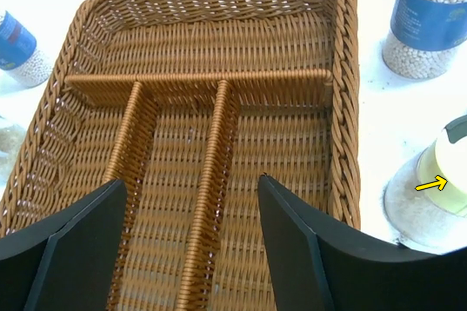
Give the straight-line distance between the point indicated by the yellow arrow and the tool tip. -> Something like 13.0 cm.
